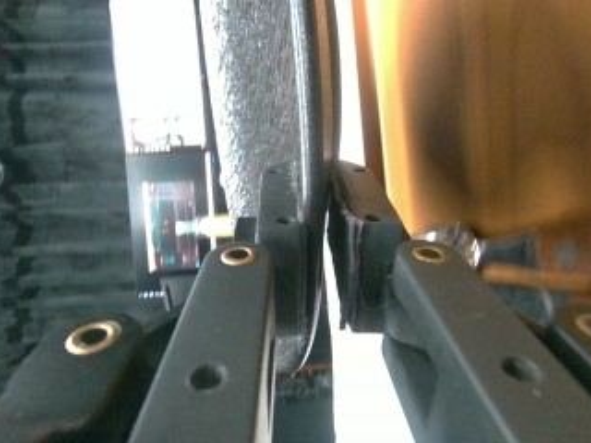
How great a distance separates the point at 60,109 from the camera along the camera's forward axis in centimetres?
206.1

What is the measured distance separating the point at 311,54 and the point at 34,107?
245.8 cm

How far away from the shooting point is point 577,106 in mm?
112

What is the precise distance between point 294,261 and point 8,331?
244.7 cm

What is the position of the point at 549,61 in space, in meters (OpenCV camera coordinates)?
(0.077, -0.048, 0.121)

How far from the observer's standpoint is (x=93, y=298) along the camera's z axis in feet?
6.58

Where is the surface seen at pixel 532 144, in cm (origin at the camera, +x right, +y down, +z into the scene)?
(7.7, -2.5, 13.0)

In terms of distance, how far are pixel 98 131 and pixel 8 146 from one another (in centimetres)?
46.9

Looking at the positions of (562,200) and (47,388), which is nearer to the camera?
(47,388)

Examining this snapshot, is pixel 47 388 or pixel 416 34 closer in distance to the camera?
pixel 47 388

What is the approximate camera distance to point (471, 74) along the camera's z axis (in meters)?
0.16

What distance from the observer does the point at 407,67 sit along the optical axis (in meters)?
0.21

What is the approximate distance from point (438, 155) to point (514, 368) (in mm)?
149

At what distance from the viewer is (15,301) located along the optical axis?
199.3cm

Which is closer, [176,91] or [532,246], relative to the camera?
[532,246]

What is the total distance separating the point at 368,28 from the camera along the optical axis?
0.864 feet

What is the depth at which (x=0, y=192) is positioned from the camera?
202.5 centimetres

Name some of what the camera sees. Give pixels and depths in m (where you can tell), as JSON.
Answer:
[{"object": "tray", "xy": [499, 111], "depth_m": 0.144}, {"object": "dish", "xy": [257, 91]}]
